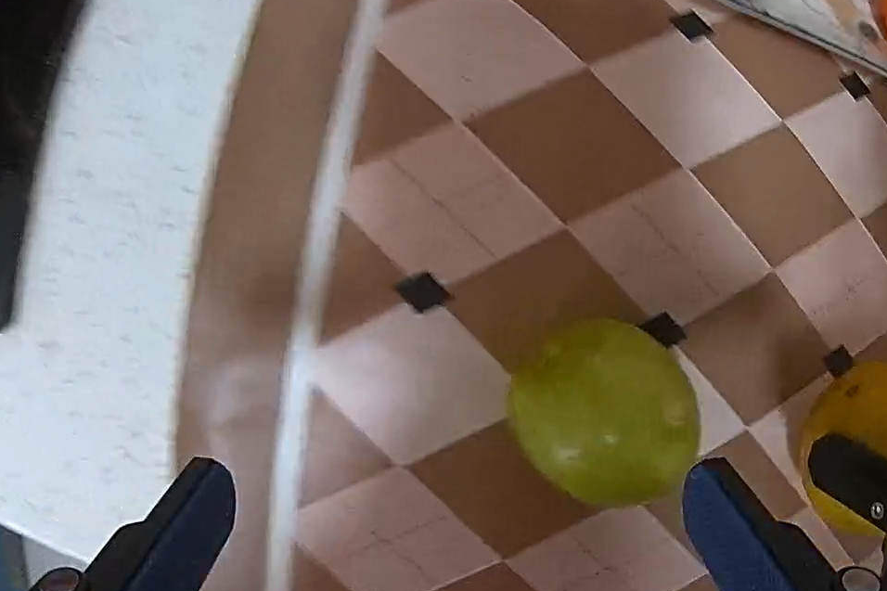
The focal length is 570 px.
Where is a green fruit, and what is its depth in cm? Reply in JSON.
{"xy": [603, 411], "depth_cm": 14.3}
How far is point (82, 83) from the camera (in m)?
0.19
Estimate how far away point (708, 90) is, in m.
0.19
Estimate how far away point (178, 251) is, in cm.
18.9
